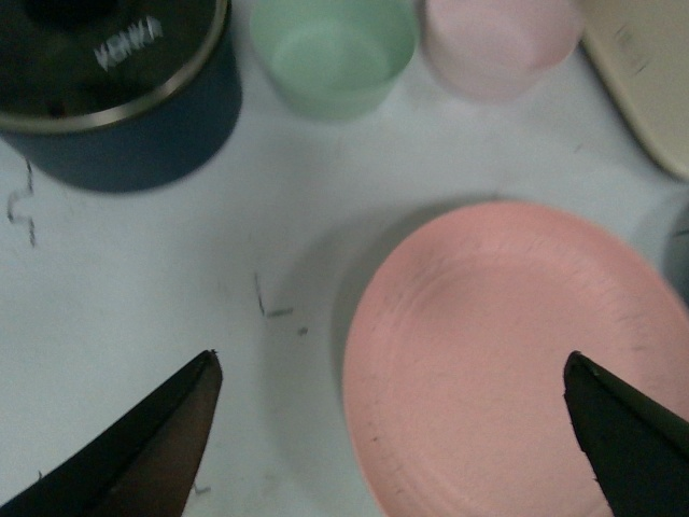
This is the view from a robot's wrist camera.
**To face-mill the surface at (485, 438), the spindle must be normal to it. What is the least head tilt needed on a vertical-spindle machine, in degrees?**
2°

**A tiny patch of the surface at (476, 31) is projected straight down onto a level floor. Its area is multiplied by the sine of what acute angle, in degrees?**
79°

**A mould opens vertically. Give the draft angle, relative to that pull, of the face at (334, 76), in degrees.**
89°

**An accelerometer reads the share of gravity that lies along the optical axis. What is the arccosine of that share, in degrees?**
19°

